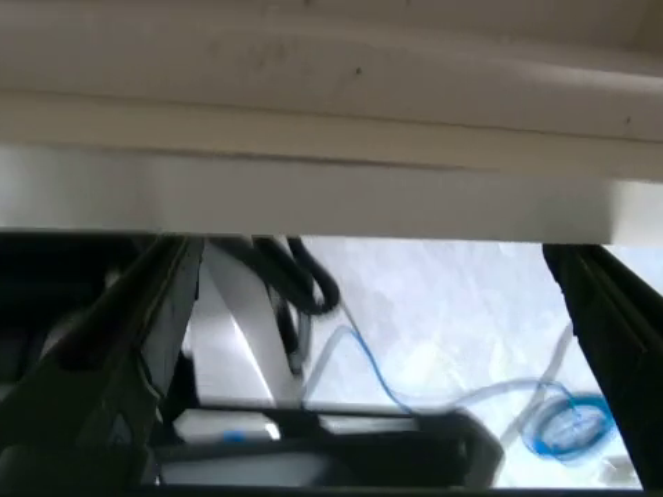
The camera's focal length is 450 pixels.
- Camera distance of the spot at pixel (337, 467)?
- 11.7 in
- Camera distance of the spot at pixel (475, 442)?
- 12.1 in
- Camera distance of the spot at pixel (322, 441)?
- 12.0 in
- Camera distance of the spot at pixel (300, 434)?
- 12.2 in
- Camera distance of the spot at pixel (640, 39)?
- 8.9 in
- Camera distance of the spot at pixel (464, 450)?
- 12.0 in
